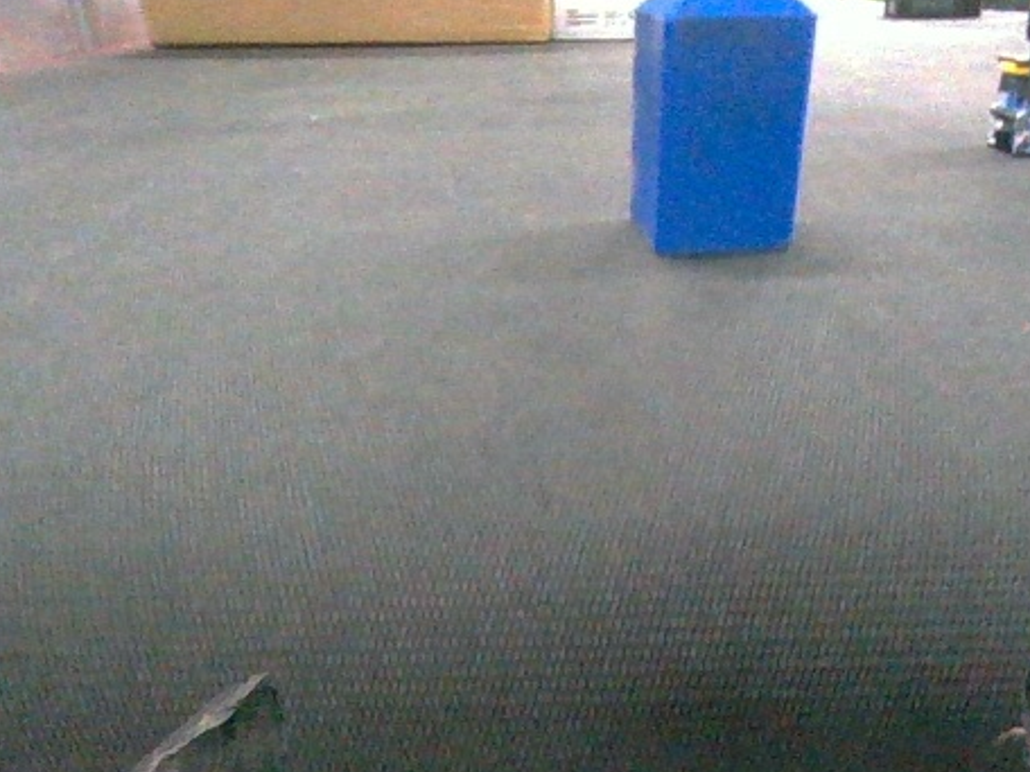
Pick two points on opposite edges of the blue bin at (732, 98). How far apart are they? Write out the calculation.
Real size ≈ 5.3 cm
Opposite edges: (636, 96), (807, 100)
Size in the image = √((807 - 636)² + (100 - 96)²) = 171 px
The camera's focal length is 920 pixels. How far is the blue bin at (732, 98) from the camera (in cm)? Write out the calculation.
Distance from the camera = focal length × real size / size in the image = 920 × 5.3 / 171 = 28.5 cm
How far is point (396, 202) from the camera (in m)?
0.366
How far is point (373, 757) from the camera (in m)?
0.155
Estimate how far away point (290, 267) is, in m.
0.293
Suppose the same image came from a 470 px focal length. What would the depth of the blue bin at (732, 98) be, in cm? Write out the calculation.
Distance from the camera = focal length × real size / size in the image = 470 × 5.3 / 171 = 14.6 cm
